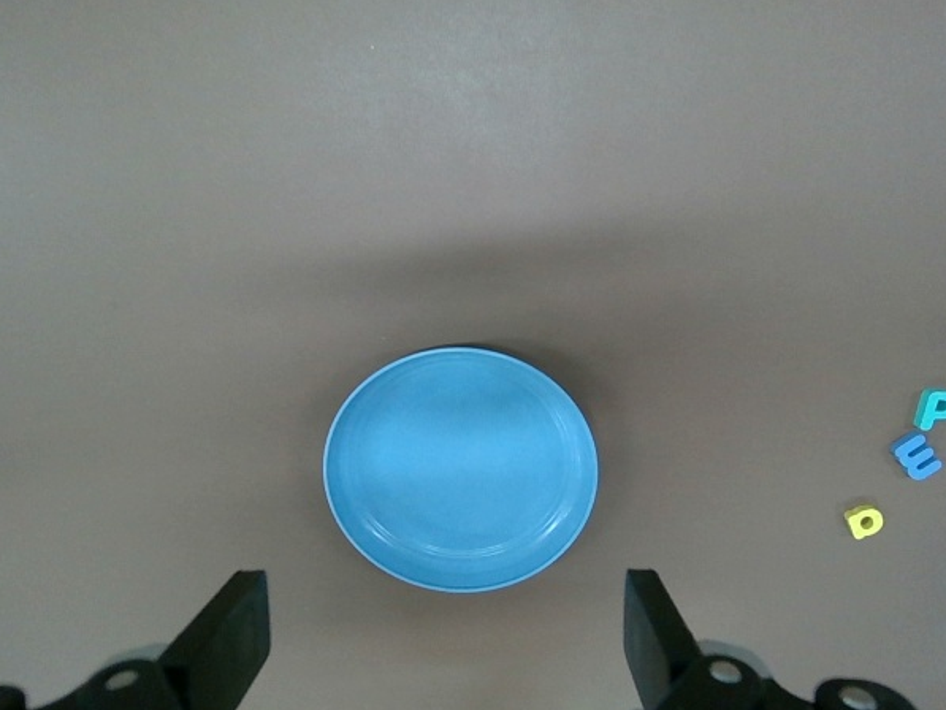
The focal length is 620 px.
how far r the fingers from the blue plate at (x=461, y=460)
About 296 mm.
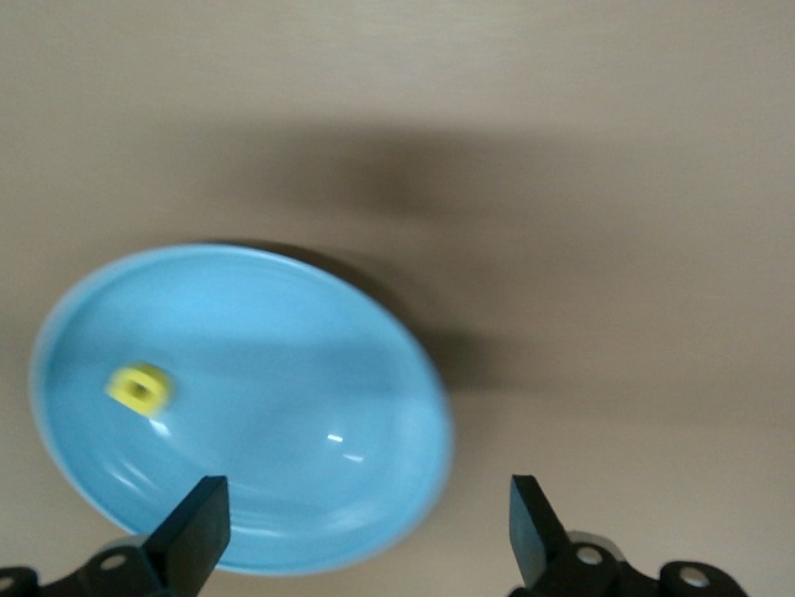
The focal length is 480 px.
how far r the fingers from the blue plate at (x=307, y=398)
About 93 mm.
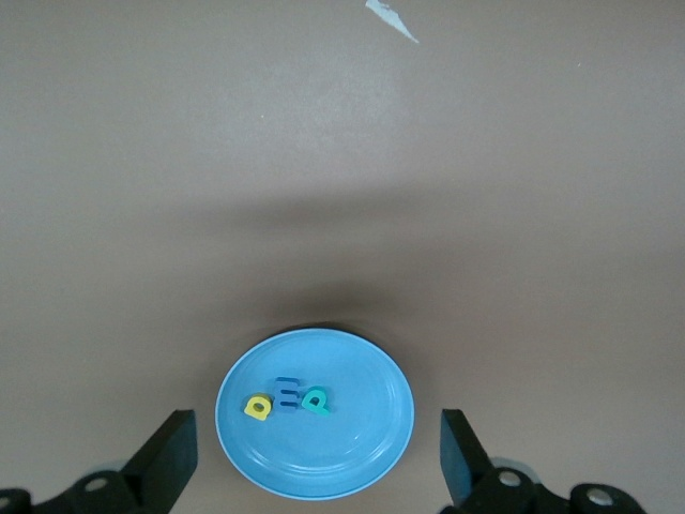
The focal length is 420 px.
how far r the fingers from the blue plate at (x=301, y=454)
About 317 mm.
